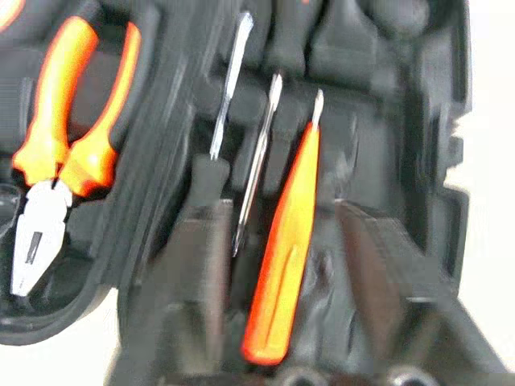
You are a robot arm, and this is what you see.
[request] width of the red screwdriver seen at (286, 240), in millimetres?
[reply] Approx. 18 mm.
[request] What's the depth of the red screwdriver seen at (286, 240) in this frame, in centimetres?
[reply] Approx. 13.7 cm.
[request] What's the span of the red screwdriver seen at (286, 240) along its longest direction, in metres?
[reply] Approx. 0.110 m.
